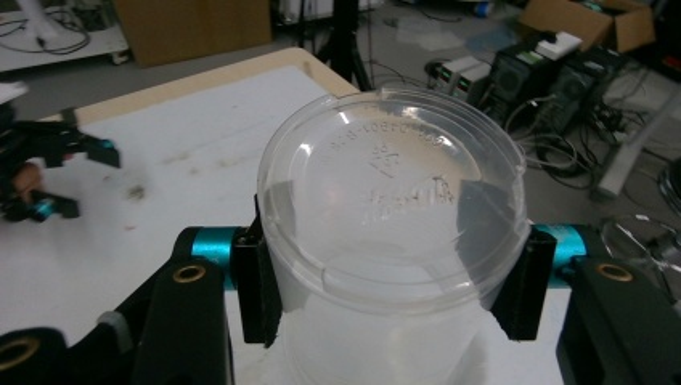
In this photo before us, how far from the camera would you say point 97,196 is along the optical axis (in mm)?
432

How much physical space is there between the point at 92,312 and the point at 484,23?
285.5cm

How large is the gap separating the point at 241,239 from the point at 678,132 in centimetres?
231.9

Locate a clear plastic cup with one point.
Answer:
(391, 199)

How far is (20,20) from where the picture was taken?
169.3cm

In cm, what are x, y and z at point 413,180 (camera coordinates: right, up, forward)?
(1.8, 0.3, 8.5)

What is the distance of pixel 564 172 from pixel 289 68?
130.4 cm

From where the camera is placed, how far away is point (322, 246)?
0.075m

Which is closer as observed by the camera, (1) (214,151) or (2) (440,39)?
(1) (214,151)

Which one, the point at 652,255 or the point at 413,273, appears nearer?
the point at 413,273

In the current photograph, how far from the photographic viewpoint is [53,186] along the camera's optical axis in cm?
43.7

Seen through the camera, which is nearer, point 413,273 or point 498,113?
point 413,273

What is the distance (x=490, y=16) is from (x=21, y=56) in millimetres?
2838

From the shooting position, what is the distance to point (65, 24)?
66.19 inches

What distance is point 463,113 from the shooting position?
0.311 ft

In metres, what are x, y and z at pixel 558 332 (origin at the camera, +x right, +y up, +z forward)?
(0.220, -0.142, 0.350)

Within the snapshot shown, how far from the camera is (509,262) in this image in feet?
0.239

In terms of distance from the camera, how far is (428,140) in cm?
9.2
